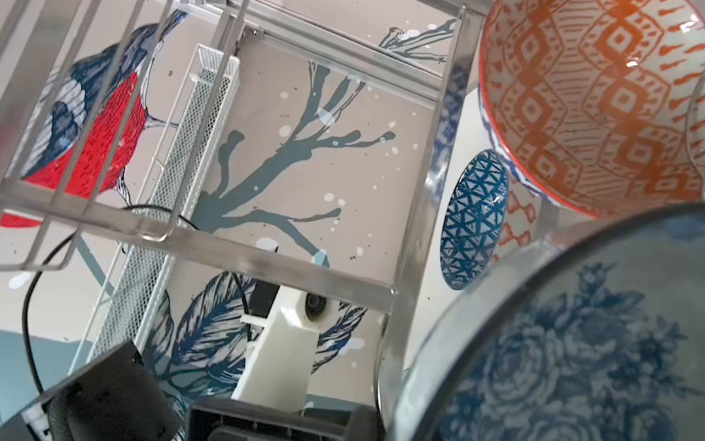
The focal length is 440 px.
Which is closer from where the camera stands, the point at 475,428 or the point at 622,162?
the point at 475,428

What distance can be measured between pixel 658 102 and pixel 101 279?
24.97 inches

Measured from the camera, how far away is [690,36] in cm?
18.7

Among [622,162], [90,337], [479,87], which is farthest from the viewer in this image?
[90,337]

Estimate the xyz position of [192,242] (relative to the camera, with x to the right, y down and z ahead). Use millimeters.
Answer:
(-66, 8, 195)

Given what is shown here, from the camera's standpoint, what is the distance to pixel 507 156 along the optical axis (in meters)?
0.179

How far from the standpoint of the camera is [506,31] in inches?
7.92

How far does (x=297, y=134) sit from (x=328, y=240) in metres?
0.157

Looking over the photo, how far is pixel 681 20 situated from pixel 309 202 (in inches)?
20.77

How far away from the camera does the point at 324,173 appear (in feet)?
2.202

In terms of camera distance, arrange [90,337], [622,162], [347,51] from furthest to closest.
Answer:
[347,51]
[90,337]
[622,162]

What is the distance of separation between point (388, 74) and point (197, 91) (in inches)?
10.96

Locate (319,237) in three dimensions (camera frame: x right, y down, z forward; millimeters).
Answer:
(-45, 21, 664)

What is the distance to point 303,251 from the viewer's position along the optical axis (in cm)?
65.8

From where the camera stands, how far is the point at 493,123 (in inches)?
6.97

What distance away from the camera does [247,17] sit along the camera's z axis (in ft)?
2.070

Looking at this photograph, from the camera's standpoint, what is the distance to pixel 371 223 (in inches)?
26.74

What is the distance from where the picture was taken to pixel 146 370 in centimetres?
28.3

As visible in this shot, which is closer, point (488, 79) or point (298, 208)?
point (488, 79)

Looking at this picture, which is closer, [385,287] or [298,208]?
[385,287]

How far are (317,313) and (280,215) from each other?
0.398m

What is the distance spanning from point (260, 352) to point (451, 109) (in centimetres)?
16.2

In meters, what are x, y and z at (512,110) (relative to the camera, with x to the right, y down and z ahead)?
(0.084, -0.054, 0.220)
